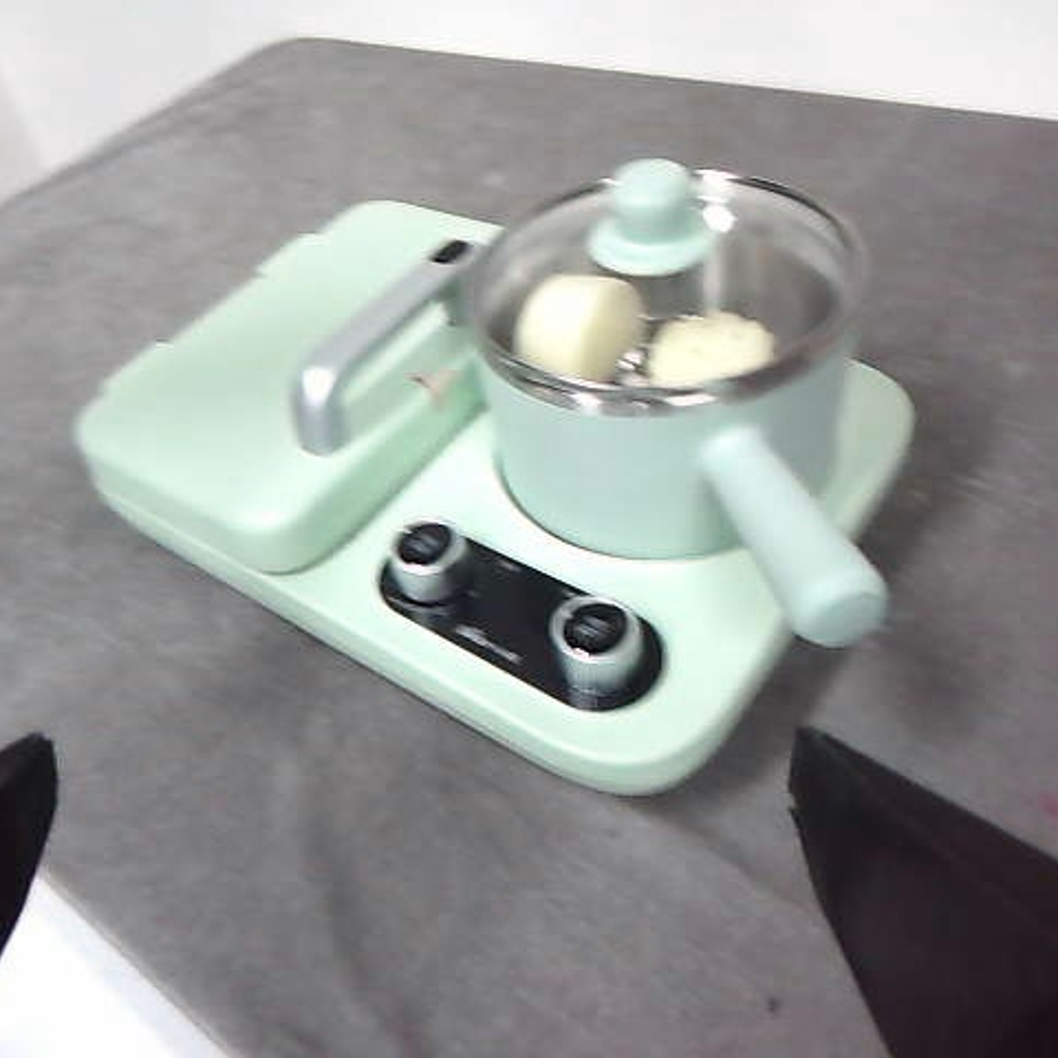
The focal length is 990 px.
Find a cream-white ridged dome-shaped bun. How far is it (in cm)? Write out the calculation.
Location: (583, 320)
Edge pixels: (521, 313), (642, 337)
Apparent size = sqrt((642 - 521)**2 + (337 - 313)**2) = 123 px
Real size ~ 5.8 cm
Depth = focal length * real size / apparent size = 990 * 5.8 / 123 = 46.7 cm
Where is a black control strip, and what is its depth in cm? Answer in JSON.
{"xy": [499, 618], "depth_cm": 41.1}
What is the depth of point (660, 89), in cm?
84.5
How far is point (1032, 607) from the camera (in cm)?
43.3
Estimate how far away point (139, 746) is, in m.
0.470
